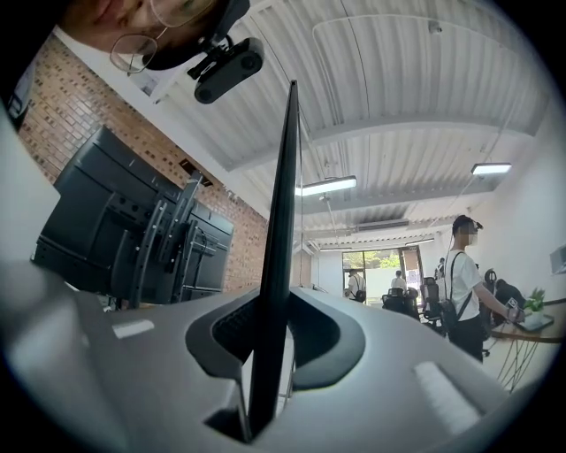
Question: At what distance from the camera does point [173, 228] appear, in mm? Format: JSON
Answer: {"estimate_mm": 530}

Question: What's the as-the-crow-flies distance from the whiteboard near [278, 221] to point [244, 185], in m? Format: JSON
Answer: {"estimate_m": 2.144}

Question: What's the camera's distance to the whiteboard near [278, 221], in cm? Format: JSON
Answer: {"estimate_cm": 9.9}

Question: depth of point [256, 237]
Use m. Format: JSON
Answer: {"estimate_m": 2.184}

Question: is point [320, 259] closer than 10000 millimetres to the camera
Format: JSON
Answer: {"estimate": true}

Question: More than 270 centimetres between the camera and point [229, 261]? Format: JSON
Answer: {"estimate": false}

